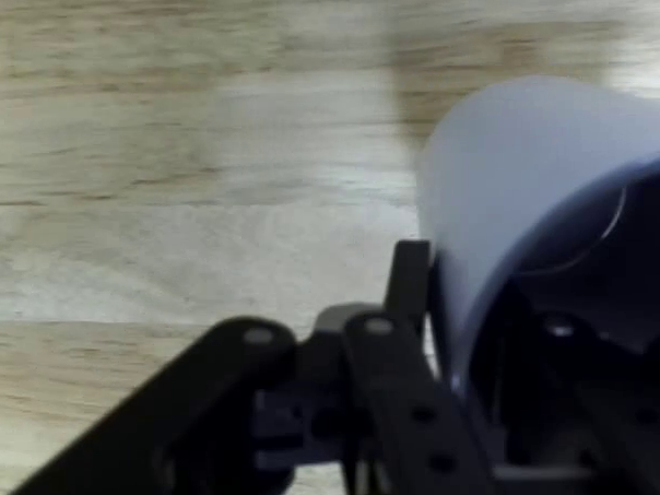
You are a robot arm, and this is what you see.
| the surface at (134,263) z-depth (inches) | 13 |
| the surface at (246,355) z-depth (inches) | 5 |
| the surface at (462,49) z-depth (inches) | 11 |
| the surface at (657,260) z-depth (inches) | 9 |
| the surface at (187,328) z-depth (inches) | 13 |
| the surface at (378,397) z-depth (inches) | 4 |
